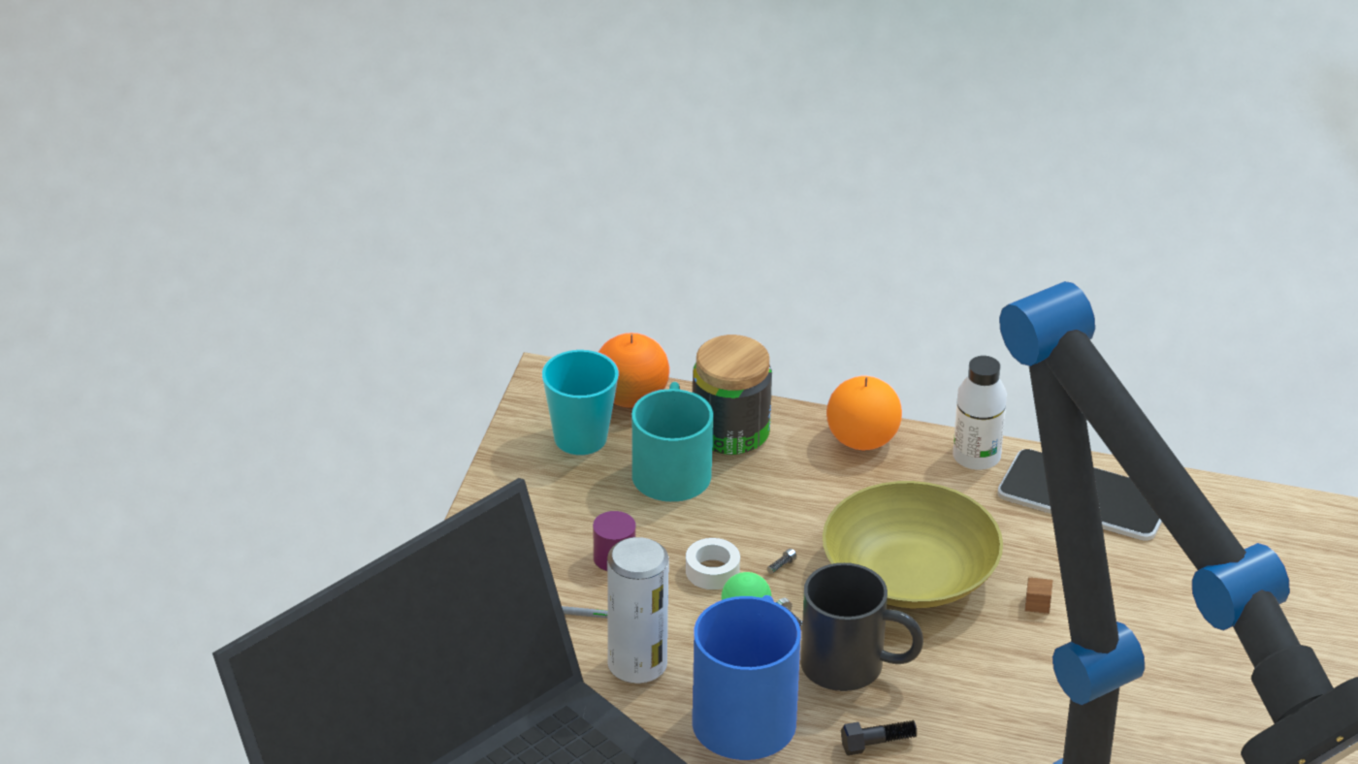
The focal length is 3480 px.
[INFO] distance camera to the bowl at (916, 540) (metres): 3.24
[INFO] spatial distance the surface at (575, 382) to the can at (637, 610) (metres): 0.38
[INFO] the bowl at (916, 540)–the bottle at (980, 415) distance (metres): 0.14
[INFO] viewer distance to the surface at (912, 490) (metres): 3.25
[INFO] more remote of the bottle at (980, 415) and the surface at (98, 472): surface at (98, 472)
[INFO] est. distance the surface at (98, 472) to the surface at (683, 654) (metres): 1.63
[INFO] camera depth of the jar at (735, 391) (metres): 3.29
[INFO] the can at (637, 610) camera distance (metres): 3.03
